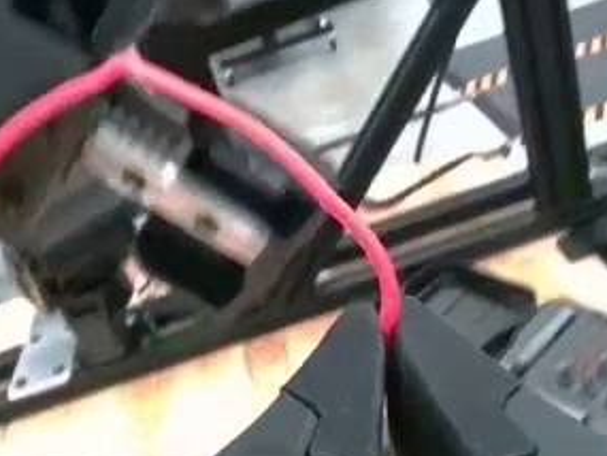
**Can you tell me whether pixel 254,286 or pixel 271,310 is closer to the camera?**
pixel 254,286

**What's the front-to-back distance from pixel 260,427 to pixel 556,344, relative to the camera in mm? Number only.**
341

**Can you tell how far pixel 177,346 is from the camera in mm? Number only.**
528

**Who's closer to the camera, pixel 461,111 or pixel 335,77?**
pixel 461,111

